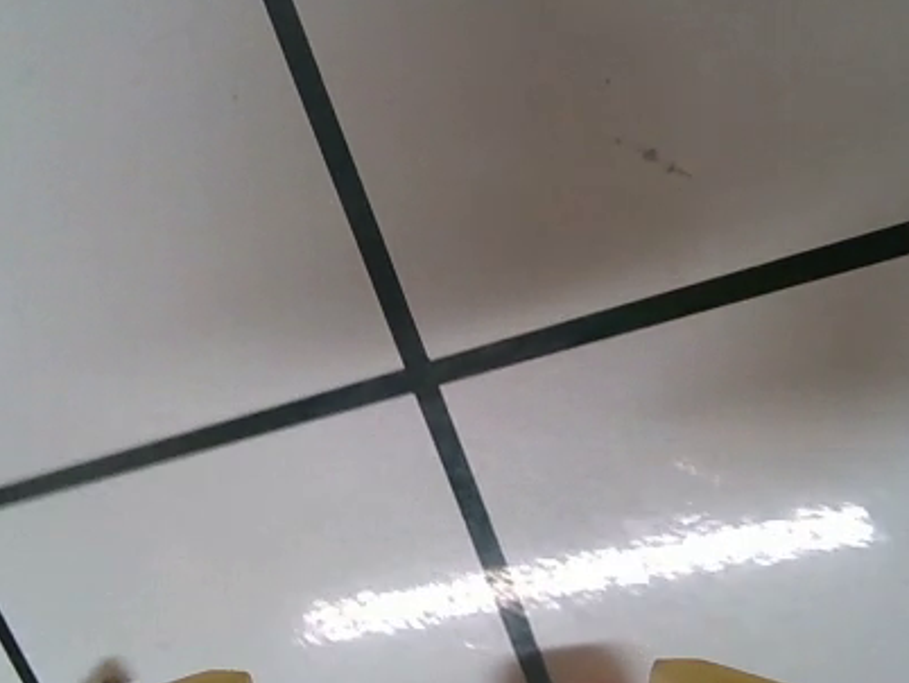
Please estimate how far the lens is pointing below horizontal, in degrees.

68

